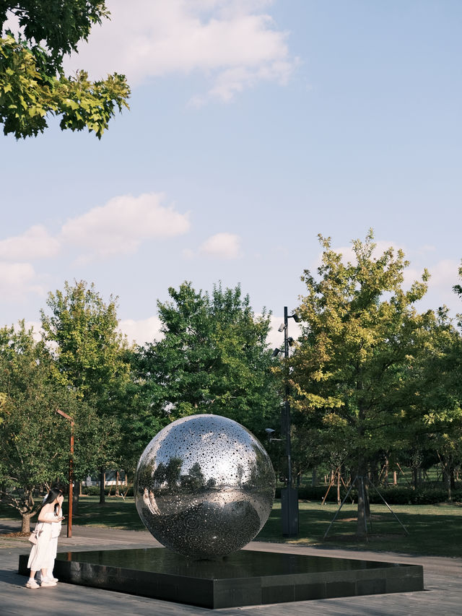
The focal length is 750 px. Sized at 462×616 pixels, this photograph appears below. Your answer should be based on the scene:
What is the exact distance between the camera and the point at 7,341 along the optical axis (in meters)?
54.3

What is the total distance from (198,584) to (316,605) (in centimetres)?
190

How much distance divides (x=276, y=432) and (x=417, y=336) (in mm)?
17459

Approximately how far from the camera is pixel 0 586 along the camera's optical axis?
45.8ft

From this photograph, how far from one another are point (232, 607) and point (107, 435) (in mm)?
25223

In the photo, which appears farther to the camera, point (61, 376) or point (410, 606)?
point (61, 376)

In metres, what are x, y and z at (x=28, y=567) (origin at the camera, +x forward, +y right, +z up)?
(14.22, -3.82, -4.89)

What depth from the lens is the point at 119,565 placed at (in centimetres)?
1391

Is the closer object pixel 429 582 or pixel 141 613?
pixel 141 613

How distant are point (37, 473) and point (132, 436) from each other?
8.60m

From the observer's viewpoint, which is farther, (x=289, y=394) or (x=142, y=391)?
(x=142, y=391)

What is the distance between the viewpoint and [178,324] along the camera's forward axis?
40688 millimetres

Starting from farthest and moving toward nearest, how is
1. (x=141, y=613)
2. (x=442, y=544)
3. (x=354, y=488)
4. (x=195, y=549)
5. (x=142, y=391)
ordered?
1. (x=354, y=488)
2. (x=142, y=391)
3. (x=442, y=544)
4. (x=195, y=549)
5. (x=141, y=613)

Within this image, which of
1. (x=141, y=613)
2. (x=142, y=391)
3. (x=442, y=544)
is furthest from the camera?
(x=142, y=391)

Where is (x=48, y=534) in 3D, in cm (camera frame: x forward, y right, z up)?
(1419, -343, -427)

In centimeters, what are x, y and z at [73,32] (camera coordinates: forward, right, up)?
(1199, -250, 437)

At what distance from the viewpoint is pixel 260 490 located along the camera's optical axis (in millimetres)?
13438

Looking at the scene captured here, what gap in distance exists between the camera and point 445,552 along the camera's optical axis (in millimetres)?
24047

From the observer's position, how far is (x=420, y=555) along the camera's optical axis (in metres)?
23.1

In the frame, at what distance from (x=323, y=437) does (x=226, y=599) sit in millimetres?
18477

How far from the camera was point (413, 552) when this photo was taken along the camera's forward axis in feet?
78.6

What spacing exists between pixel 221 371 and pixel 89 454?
984 centimetres

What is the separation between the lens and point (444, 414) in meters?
22.8
